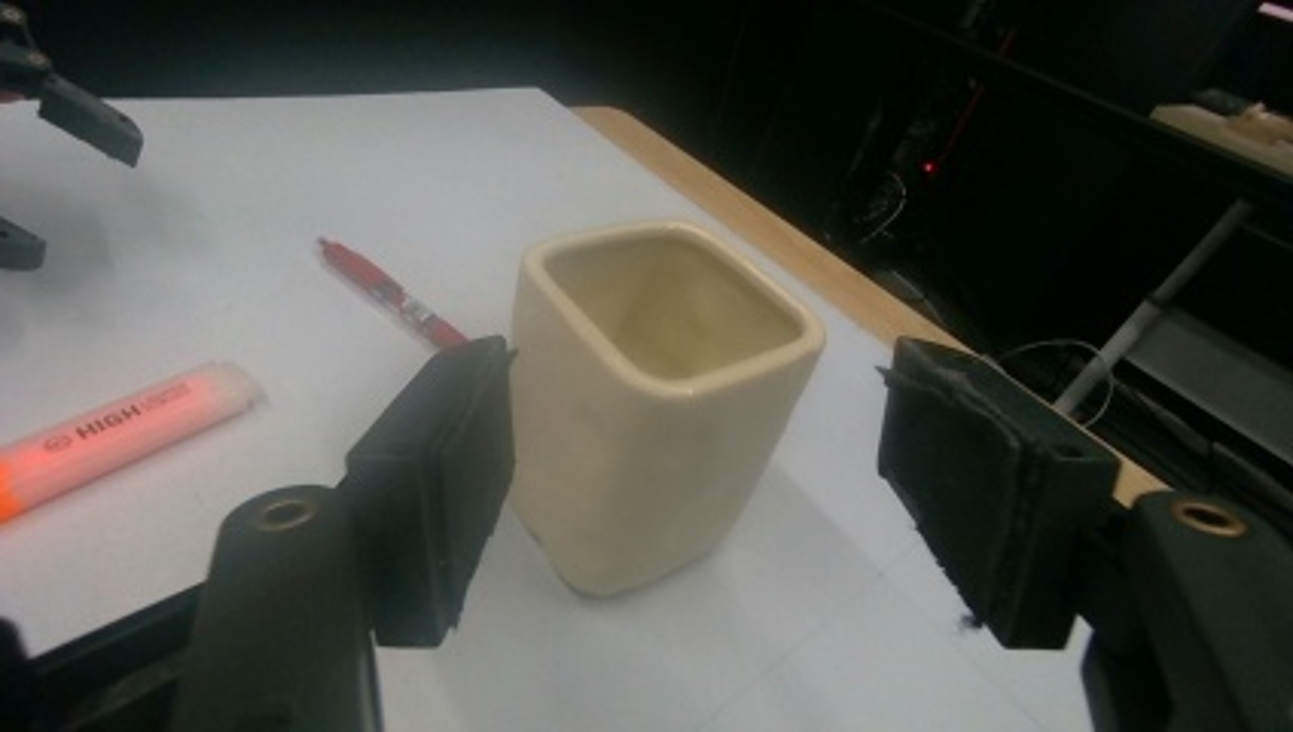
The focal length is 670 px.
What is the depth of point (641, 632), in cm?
23.7
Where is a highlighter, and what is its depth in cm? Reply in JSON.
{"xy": [141, 422], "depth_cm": 24.0}
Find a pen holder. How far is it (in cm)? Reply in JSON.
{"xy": [666, 343], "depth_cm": 26.5}
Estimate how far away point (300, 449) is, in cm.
26.3
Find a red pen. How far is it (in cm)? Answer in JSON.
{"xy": [343, 257], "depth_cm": 35.0}
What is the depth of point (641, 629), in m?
0.237
